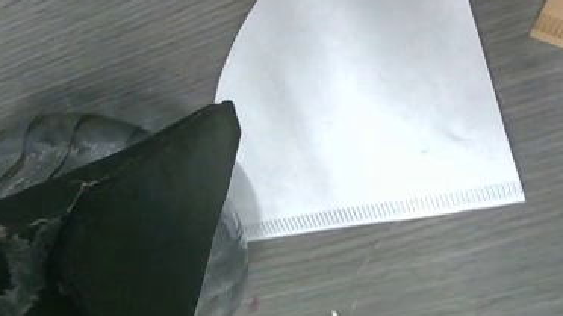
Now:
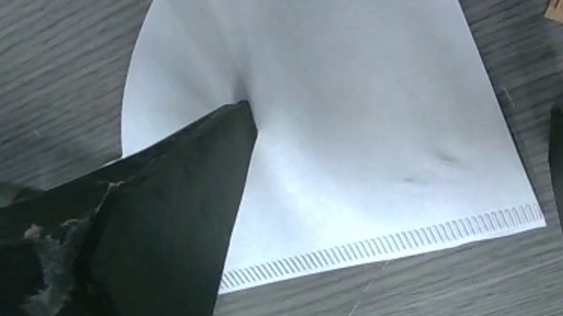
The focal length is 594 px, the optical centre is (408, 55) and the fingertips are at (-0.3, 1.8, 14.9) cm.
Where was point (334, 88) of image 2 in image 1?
[377, 76]
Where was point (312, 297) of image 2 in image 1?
[333, 249]
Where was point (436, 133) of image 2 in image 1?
[449, 117]
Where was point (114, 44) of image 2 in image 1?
[222, 27]
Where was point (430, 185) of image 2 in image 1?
[440, 158]
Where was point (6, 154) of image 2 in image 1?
[124, 104]
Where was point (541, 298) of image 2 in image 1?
[514, 269]
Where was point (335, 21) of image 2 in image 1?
[384, 26]
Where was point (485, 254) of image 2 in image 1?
[472, 224]
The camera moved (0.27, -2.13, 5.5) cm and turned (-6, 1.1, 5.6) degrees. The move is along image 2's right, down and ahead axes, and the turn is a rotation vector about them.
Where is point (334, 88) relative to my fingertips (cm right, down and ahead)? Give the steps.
Match in image 1: (377, 76)
Lens distortion: small
Without the rotation = (377, 76) rotated by (6, -1.1, -5.6) degrees = (365, 17)
Parallax in y = 17 - 88 = -71 px
Pixels from centre = 17 - 55 = -38 px
Depth = (focal length · move down - pixels from centre · move ahead) / parallax = (594 · (-2.13) - (-38) · 5.5) / (-71) = (-1265.22 - (-209)) / (-71) = -1056.22 / (-71) = 14.9 cm
Right of the camera = (x - centre x) · depth / focal length = (334 - 408) · 14.9 / 594 = -1.9 cm
Down from the camera = (y - centre y) · depth / focal length = (88 - 55) · 14.9 / 594 = 0.8 cm
Offset = (right, down, depth) - fingertips = (-1.9, 0.8, 14.9) - (-0.3, 1.8, 14.9) = (-1.6, -1.0, 0.0) cm
Is that point where the fingertips would close? maybe
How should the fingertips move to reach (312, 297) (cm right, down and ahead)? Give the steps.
Match in image 1: (333, 249)
Lens distortion: small
Without the rotation = (333, 249) rotated by (6, -1.1, -5.6) degrees = (340, 189)
Parallax in y = 189 - 297 = -108 px
Pixels from centre = 189 - 55 = 134 px
Depth = (focal length · move down - pixels from centre · move ahead) / parallax = (594 · (-2.13) - 134 · 5.5) / (-108) = (-1265.22 - 737) / (-108) = -2002.22 / (-108) = 18.5 cm
Right of the camera = (x - centre x) · depth / focal length = (312 - 408) · 18.5 / 594 = -3.0 cm
Down from the camera = (y - centre y) · depth / focal length = (297 - 55) · 18.5 / 594 = 7.5 cm
Offset = (right, down, depth) - fingertips = (-3.0, 7.5, 18.5) - (-0.3, 1.8, 14.9) = (-2.7, 5.7, 3.6) cm
Is that point where the fingertips would close? no
